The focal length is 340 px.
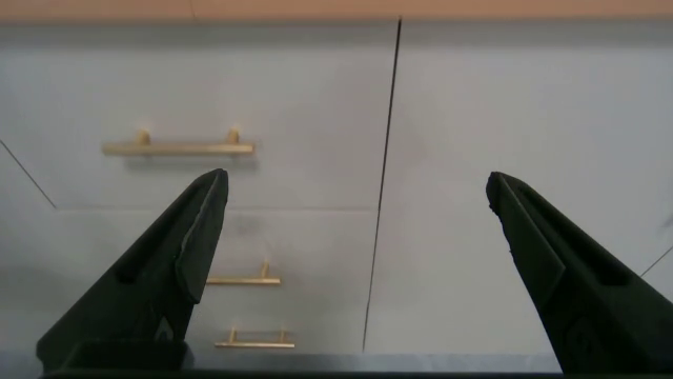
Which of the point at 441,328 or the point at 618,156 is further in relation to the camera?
the point at 441,328

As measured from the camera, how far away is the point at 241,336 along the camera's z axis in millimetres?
684

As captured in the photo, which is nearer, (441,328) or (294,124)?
(294,124)

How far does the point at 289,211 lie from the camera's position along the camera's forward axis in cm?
41.9

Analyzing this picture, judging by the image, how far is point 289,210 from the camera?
0.418 m

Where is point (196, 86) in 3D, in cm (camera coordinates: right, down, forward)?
(-12.2, -8.9, 30.1)

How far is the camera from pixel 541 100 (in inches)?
12.14

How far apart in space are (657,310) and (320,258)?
1.438 ft

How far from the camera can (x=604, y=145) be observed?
0.345m

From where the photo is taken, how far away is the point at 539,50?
0.274 m

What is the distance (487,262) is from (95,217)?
53.5 cm

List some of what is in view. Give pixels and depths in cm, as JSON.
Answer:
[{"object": "drawer fronts", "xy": [246, 240], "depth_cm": 46.0}]

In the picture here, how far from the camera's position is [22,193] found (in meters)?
0.389

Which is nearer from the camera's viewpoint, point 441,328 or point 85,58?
point 85,58

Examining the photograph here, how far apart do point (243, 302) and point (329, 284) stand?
0.158 m

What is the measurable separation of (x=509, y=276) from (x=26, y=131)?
637 millimetres

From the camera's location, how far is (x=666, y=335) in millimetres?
64

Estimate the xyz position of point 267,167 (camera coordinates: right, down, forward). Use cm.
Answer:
(-7.2, -2.2, 37.0)
